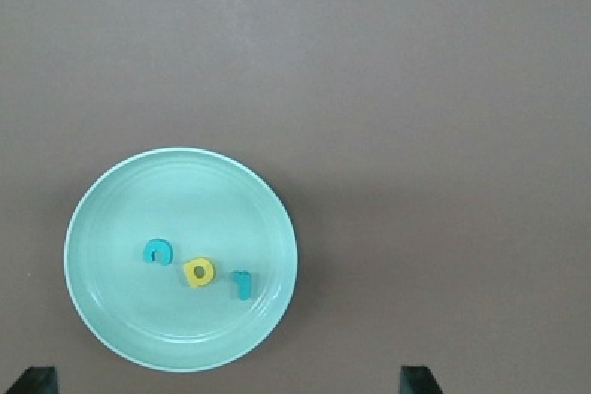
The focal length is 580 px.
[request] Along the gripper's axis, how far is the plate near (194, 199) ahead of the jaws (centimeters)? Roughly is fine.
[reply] Ignoring sideways offset, the plate near (194, 199) is ahead of the fingertips along the gripper's axis by 34 cm.
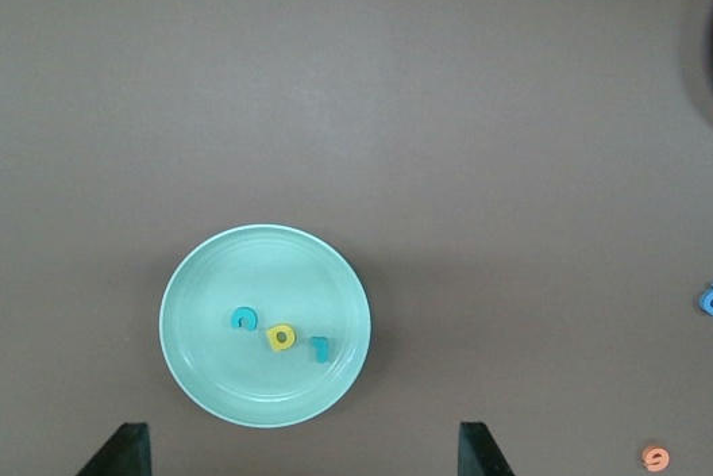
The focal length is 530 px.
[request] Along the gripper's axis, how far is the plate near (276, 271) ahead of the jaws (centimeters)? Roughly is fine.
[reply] Ignoring sideways offset, the plate near (276, 271) is ahead of the fingertips along the gripper's axis by 34 cm.
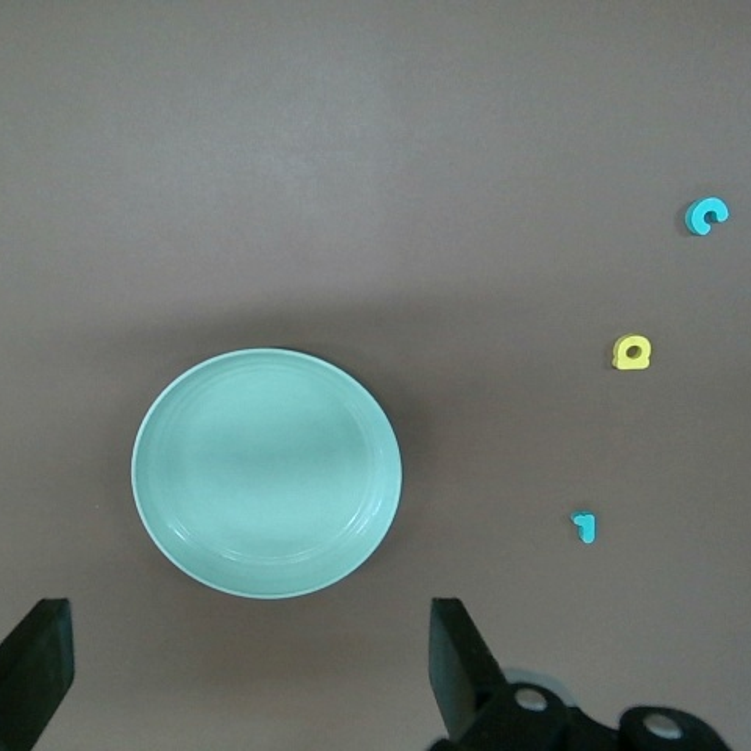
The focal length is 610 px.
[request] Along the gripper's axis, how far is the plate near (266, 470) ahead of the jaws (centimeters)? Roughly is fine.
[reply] Ignoring sideways offset, the plate near (266, 470) is ahead of the fingertips along the gripper's axis by 30 cm.
